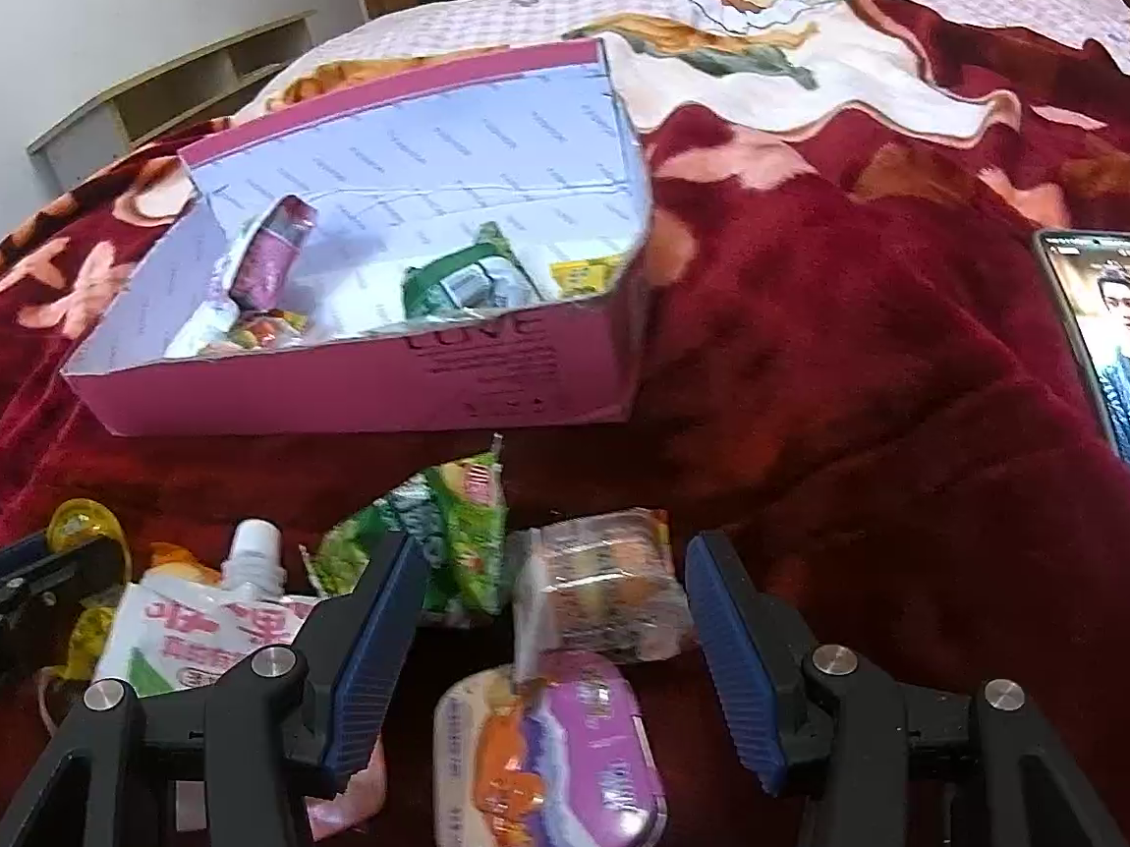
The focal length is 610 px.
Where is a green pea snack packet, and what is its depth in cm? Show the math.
Pixel: (483, 275)
Opposite edges: (403, 281), (518, 262)
Size in pixels = √((518 − 403)² + (281 − 262)²) = 117 px
Actual size ≈ 4.5 cm
Distance = focal length × actual size ÷ size in pixels = 610 × 4.5 ÷ 117 = 23.5 cm
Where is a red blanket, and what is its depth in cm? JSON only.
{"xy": [860, 390], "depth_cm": 14.7}
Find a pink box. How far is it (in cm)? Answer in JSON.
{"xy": [521, 138], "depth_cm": 29.5}
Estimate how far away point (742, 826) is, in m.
0.101
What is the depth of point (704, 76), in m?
0.505
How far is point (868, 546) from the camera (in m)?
0.124
